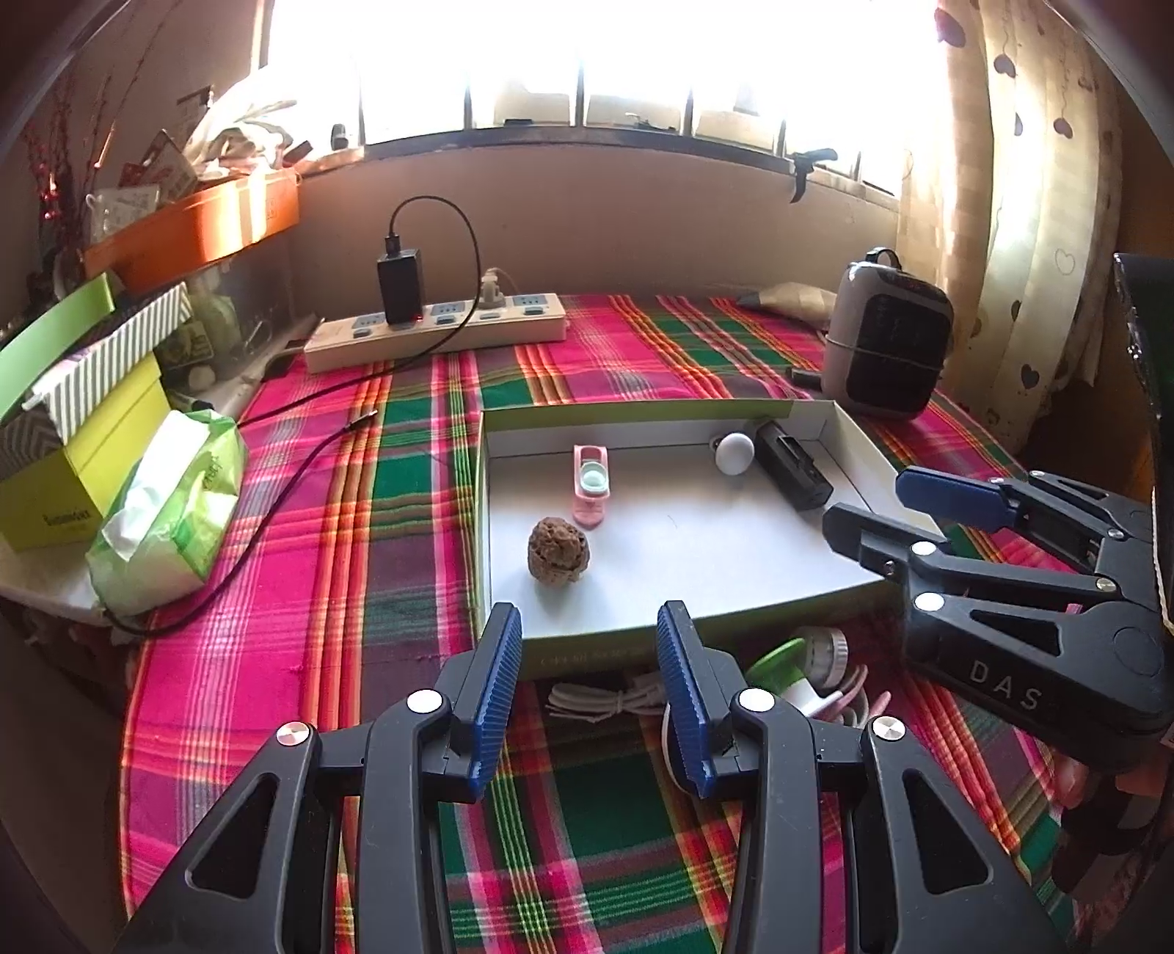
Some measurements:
> A vertical partition drawn in the image halfway between the brown walnut and the grey heater splits the picture in two. Which part holds the brown walnut: right or left?
left
> To keep a tool well away from the brown walnut, on which side of the black battery pack should it wait, left or right in the image?
right
> If the camera pans left, does the black battery pack leave the frame later or earlier than whatever is at the centre right now?
earlier
> Which horizontal direction in the camera image points from the power strip toward the white ball: left or right?
right
> If I poke the grey heater on its left side, will it slide toward the centre of the photo?
no
> If the photo were rotated 180 degrees, which side of the white ball would the power strip be on, right or left?
right
